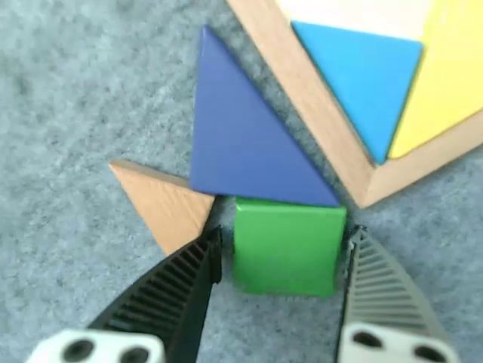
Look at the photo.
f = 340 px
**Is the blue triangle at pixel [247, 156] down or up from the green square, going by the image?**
up

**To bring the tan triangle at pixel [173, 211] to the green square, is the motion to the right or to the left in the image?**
right

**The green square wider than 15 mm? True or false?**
true

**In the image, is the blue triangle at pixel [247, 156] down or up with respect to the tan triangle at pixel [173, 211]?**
up

